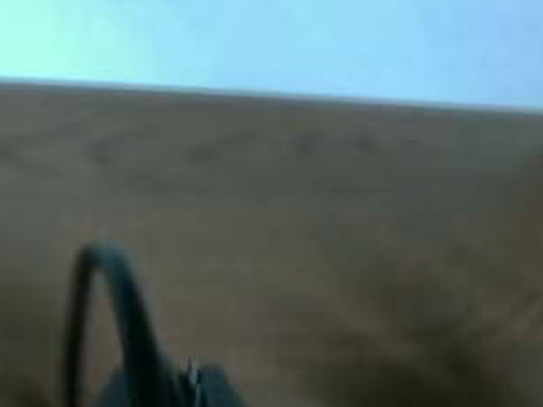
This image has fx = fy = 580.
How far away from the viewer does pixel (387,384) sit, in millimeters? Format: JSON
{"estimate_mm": 515}

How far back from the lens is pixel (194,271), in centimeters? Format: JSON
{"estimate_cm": 51.0}

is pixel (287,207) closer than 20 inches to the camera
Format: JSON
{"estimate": false}

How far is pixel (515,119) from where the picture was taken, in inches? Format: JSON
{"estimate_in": 36.8}

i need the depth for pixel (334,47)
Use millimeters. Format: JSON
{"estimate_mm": 703}

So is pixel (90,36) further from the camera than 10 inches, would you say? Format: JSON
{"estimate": true}

